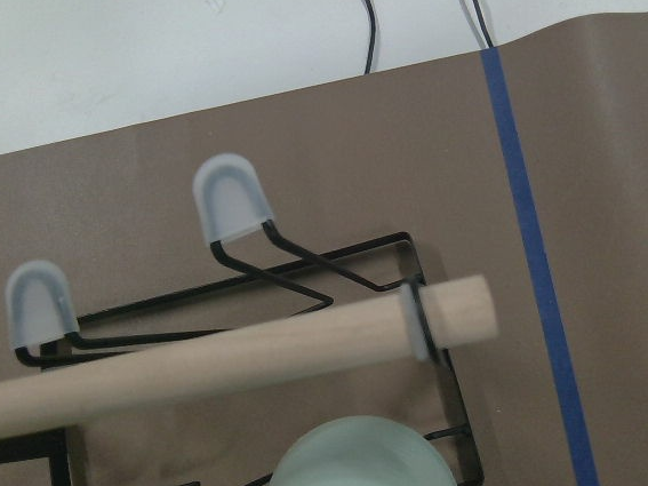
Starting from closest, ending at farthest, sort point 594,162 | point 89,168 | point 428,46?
point 594,162
point 89,168
point 428,46

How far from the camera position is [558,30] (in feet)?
0.994

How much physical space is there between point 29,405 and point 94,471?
0.209 metres

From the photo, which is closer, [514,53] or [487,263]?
[487,263]

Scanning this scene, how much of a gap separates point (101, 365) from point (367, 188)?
0.211 metres

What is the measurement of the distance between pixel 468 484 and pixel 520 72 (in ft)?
0.746

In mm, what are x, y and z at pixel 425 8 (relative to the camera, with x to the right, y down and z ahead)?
(86, -199, 451)

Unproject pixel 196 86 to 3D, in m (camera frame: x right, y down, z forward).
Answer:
(-0.114, -0.140, 0.479)

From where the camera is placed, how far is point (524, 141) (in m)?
0.297

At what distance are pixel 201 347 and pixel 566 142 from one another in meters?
0.248

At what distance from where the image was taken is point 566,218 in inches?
11.10

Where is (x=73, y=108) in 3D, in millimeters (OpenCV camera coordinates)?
(-232, -125, 500)

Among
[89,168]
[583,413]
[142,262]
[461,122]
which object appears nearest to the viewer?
[583,413]

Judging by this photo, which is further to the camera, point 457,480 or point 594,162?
point 594,162

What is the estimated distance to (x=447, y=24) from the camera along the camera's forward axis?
44.3 centimetres

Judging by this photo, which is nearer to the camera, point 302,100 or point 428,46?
point 302,100

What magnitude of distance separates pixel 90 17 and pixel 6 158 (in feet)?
0.719

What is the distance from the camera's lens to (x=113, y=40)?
51.1cm

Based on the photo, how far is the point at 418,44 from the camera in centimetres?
44.4

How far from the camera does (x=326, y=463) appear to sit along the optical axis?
0.167 m

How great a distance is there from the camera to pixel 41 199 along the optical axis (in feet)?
1.180

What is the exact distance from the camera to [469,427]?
0.264 metres

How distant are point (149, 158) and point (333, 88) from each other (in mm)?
127
